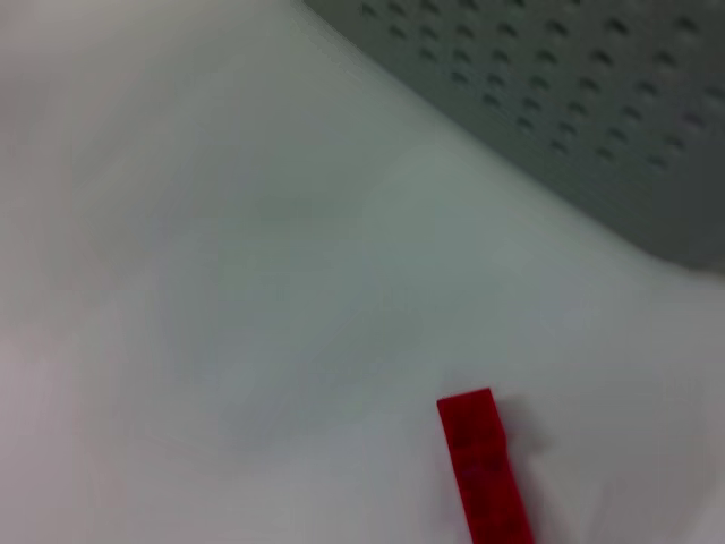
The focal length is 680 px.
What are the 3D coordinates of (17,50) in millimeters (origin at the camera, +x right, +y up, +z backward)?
(-119, 76, -235)

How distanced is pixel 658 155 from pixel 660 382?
77 millimetres

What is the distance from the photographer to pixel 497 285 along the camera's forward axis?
0.21 metres

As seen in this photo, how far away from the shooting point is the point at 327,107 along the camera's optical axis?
0.22 metres

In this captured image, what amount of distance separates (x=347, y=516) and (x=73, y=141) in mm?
147

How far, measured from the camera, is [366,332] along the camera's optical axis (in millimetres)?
206

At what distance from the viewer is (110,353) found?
0.689ft

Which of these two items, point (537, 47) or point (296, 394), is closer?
point (537, 47)

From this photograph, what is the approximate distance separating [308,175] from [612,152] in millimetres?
95

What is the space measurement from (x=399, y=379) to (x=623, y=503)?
70 mm

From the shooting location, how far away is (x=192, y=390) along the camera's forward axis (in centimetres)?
20.6

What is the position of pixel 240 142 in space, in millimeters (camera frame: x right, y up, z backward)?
(-42, 43, -222)

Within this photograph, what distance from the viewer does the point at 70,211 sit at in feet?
0.72

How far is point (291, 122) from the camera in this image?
0.730ft

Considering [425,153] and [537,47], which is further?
[425,153]

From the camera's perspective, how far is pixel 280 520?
0.641 ft

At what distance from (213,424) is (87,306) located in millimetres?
54

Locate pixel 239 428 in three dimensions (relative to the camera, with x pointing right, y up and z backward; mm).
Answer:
(-38, -45, -202)

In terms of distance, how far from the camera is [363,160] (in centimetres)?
21.8

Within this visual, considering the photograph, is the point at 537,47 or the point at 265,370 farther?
the point at 265,370

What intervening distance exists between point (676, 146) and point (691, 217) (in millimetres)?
29
